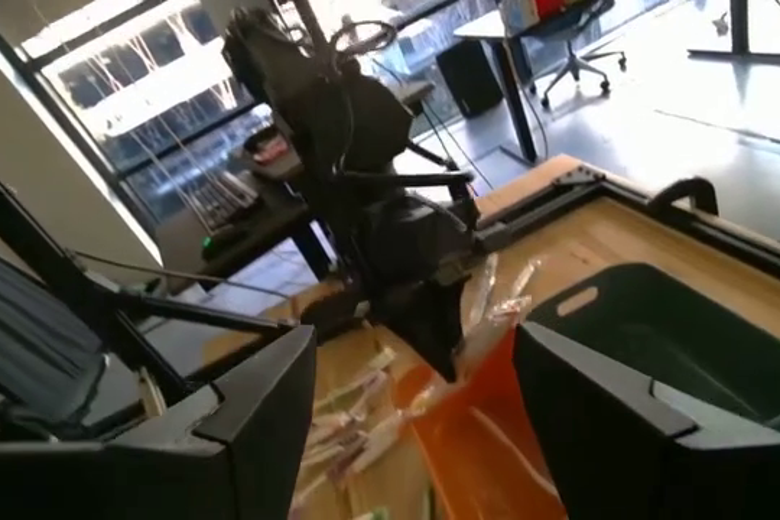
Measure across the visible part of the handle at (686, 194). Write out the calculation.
Physical size: about 6.8 cm
Edge pixels: (660, 193), (716, 197)
Size in the image = sqrt((716 - 660)^2 + (197 - 193)^2) = 56 px
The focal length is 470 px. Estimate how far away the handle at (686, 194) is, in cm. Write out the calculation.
Distance = focal length * physical size / size in the image = 470 * 6.8 / 56 = 57.1 cm
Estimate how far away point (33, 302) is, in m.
2.83
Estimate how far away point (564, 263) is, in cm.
63.2
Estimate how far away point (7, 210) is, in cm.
54.2
